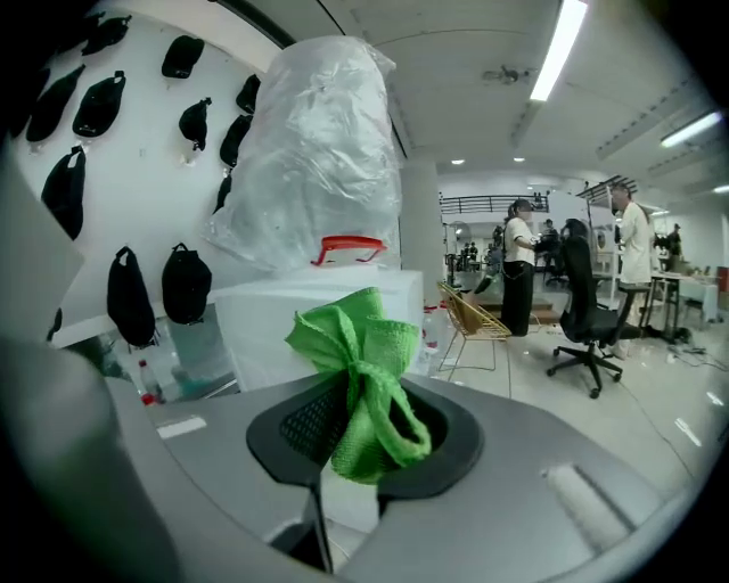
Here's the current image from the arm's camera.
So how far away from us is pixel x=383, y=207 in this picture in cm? ~23.7 centimeters.
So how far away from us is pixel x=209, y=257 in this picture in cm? ~49.5 centimeters.
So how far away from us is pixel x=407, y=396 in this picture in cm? ~7.4 centimeters.
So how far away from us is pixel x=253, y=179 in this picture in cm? ~17.0 centimeters.
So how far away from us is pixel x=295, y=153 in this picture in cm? ~14.8 centimeters.
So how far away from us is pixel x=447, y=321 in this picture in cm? ~136.8 centimeters.
